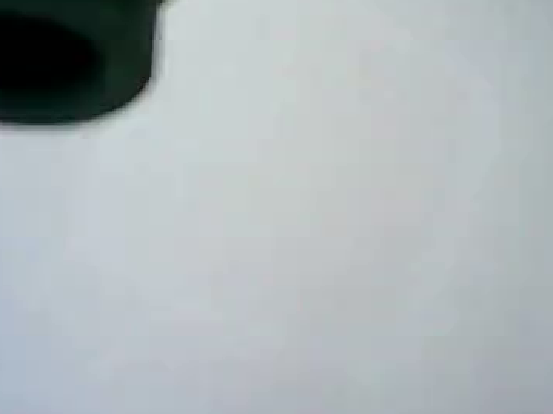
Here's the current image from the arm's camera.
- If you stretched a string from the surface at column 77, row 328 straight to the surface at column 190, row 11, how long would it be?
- 121 millimeters.
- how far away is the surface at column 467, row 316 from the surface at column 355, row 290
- 43 millimeters.
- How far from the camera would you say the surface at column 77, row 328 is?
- 259 millimeters.
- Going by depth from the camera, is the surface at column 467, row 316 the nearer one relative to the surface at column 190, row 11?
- No.
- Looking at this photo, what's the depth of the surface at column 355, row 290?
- 256 millimeters.
